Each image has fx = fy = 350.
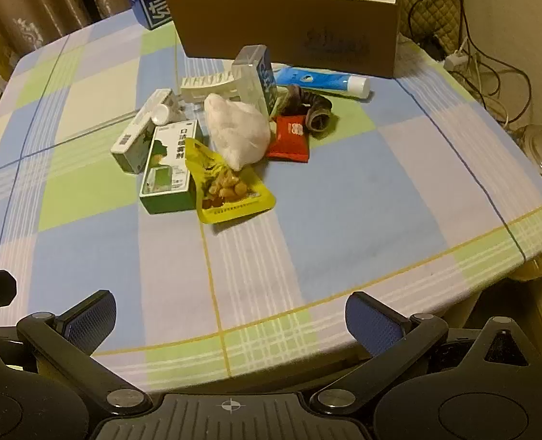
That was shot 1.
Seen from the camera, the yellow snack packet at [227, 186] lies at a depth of 0.311 m.
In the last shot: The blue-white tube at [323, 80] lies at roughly 0.386 m from the camera.
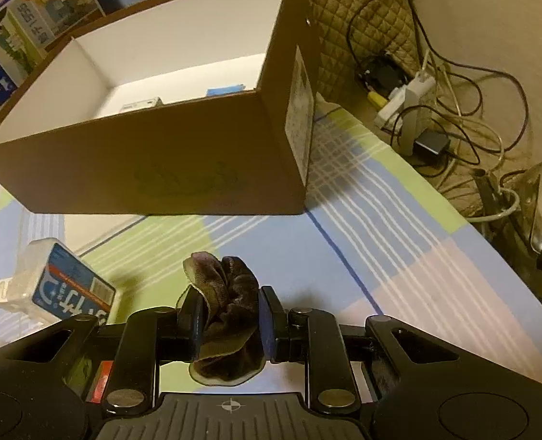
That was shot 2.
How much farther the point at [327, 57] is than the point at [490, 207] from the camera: 0.245 m.
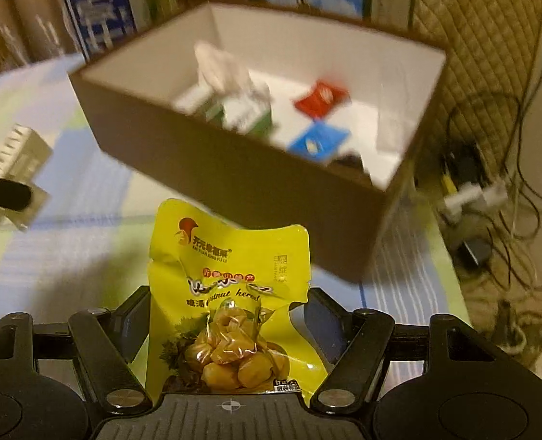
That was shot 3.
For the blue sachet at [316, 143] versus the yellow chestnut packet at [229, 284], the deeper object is the blue sachet.
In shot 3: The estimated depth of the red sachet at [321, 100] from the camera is 0.362 m.
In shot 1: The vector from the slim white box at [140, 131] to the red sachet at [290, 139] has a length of 0.156 m.
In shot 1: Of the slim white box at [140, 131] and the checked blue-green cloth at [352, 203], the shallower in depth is the checked blue-green cloth.
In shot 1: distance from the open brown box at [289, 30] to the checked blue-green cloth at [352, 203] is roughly 0.226 m
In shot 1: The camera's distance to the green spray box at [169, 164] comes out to 0.324 m.
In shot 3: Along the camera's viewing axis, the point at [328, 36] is 0.335 m out.
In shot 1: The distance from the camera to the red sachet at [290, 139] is 0.335 m.
